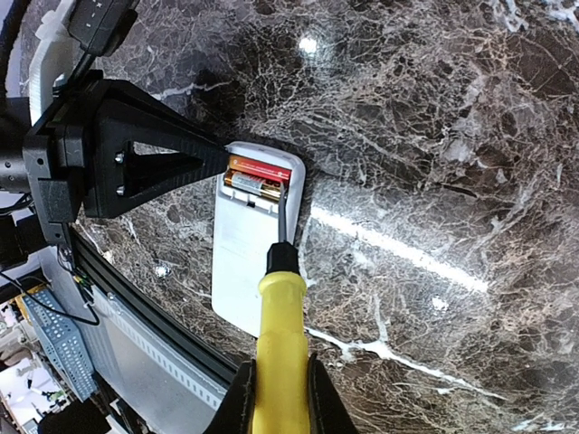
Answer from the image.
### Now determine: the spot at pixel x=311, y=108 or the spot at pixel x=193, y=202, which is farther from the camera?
the spot at pixel x=193, y=202

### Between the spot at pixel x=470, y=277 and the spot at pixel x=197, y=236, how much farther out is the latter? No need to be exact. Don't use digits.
ten centimetres

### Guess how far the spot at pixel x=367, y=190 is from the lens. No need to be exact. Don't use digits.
sixteen centimetres

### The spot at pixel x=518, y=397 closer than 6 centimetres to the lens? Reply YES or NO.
NO

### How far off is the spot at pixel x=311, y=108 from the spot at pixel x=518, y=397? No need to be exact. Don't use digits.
twenty-three centimetres

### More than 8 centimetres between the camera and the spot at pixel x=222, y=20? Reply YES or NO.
YES

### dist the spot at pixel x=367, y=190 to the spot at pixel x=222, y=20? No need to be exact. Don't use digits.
fourteen centimetres

